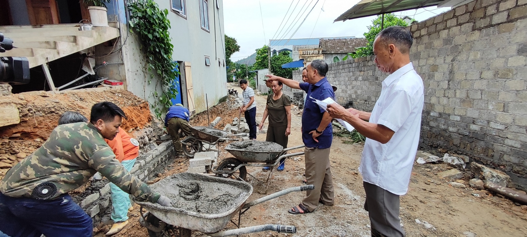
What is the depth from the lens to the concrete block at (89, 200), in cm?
313.3
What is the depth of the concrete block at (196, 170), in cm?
395.5
